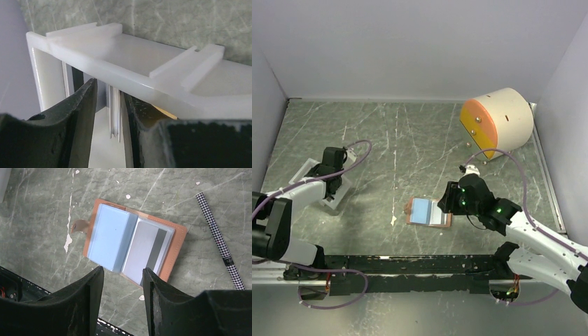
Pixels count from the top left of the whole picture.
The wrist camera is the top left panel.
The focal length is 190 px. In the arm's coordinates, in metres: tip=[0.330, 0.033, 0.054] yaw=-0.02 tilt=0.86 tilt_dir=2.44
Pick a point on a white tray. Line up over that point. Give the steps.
White tray: at (122, 54)
Going straight down, the gripper lands at: (148, 68)
Gap right in the picture: about 0.007 m, after correcting for the viewing angle (in raw pixels, the point is left of the landing spot)
Gap up in the picture: about 0.028 m
Picture right, in the arm's axes = (cos(yaw), sin(yaw)) = (cos(-0.02), sin(-0.02)) = (1.000, -0.020)
Picture up, in the arm's axes = (-sin(yaw), cos(yaw)) = (0.020, 1.000)
Move = gap right * picture right + gap up * picture up = 0.007 * (1.000, -0.020) + 0.028 * (0.020, 1.000) = (0.008, 0.028) m
Target = tip + move = (0.330, 0.033) + (0.008, 0.028) = (0.338, 0.061) m
Length of the move = sqrt(0.008^2 + 0.028^2) = 0.029 m
Lined up to begin with (within 0.02 m)? 0.029 >= 0.02, so no
